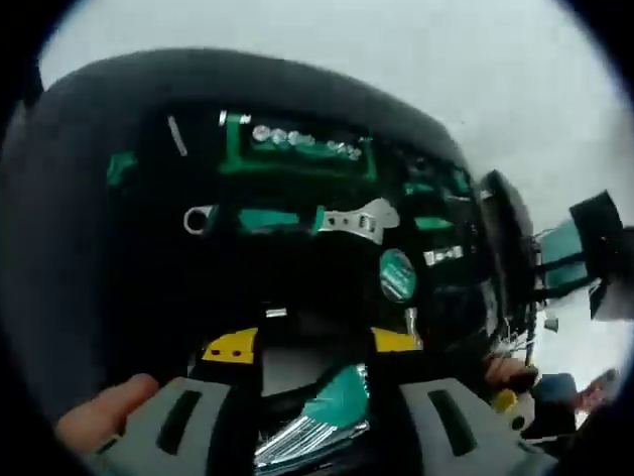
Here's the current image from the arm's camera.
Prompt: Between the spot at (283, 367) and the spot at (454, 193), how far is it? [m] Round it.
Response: 0.39 m

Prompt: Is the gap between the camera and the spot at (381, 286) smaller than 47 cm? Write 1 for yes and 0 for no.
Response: 1

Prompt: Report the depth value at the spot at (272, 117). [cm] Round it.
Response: 20 cm

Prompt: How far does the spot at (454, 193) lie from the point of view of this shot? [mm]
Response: 334 mm

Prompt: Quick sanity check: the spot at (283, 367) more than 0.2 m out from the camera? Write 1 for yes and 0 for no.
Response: 0

